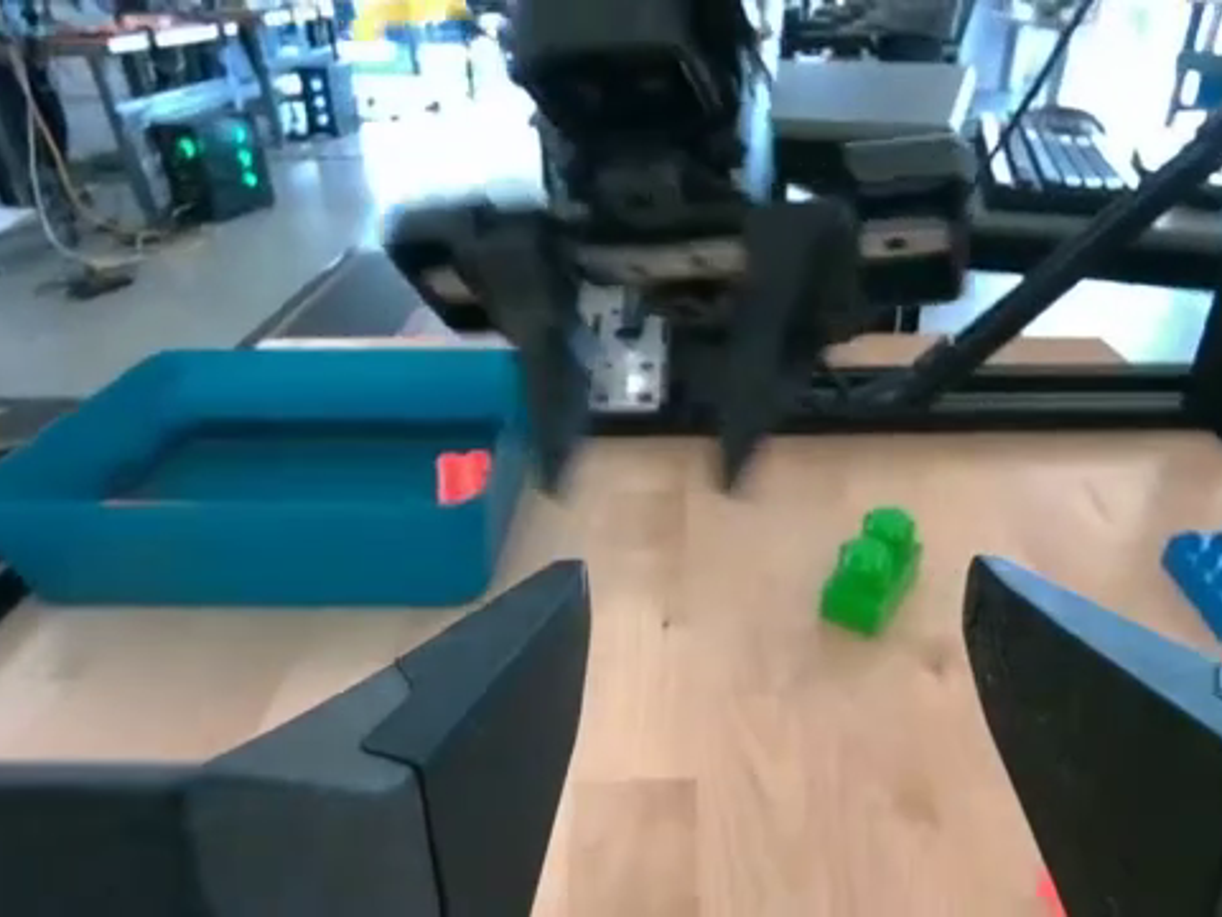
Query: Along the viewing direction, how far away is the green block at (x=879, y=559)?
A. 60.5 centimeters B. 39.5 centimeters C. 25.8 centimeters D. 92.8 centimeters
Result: B
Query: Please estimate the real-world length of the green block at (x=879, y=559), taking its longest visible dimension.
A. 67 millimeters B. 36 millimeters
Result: A
